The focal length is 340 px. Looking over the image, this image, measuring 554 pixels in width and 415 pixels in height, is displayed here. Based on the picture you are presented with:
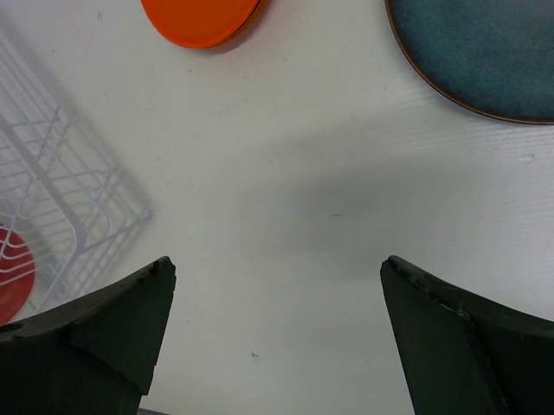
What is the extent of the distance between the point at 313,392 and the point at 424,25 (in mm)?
360

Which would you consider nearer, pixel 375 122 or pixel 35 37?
pixel 375 122

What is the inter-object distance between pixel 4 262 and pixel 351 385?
0.482m

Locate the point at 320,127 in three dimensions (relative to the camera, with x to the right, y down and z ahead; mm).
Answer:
(35, -72, 298)

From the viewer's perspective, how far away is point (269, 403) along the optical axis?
40.2cm

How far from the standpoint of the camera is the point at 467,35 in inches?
8.82

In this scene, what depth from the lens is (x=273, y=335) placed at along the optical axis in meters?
0.375

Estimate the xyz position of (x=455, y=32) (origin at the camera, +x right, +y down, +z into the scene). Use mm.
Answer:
(117, -119, 225)

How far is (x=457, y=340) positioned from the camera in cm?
8.5

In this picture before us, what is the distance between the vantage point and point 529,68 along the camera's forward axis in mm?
215

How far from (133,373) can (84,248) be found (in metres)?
0.437

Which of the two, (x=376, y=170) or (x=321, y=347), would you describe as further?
(x=321, y=347)

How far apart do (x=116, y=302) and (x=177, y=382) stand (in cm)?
44.0

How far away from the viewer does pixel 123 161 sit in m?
0.411

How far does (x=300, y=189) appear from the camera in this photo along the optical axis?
0.320 metres

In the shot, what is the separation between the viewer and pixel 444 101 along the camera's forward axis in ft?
0.829

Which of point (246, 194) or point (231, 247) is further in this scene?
point (231, 247)
